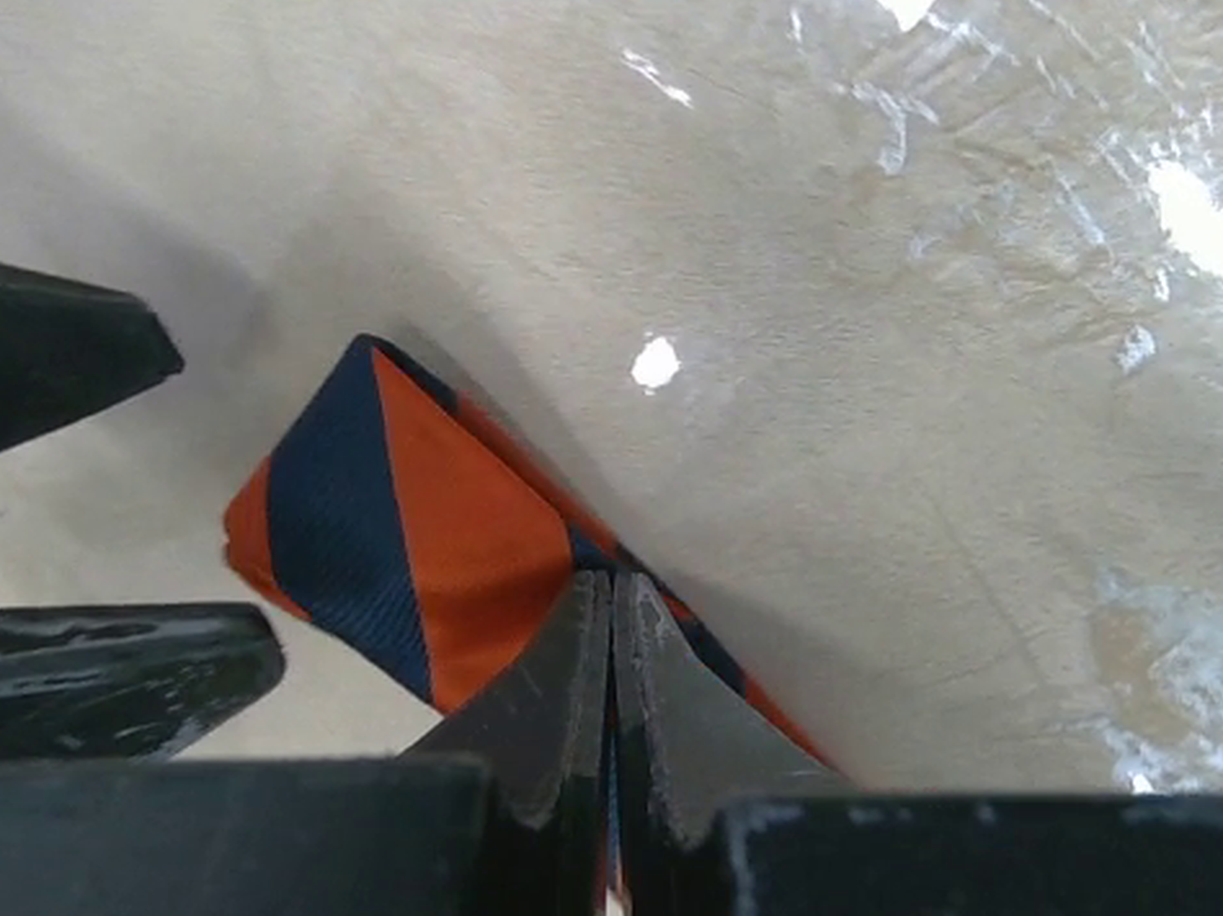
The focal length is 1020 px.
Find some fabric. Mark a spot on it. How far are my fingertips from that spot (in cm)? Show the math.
Where the fingertips would meet: at (612, 595), depth ~ 14.9 cm
Fabric: at (398, 522), depth ~ 15.2 cm
Forward = object depth - fingertip depth = 15.2 - 14.9 = 0.3 cm
Right of the fingertips ~ -3.2 cm
Down from the fingertips ~ -1.0 cm
Straight-line distance = sqrt(forward**2 + right**2 + down**2) = sqrt(0.3**2 + (-3.2)**2 + (-1.0)**2) = 3.4 cm
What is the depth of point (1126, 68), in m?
0.122
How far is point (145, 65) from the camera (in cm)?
17.0
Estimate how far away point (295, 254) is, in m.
0.168
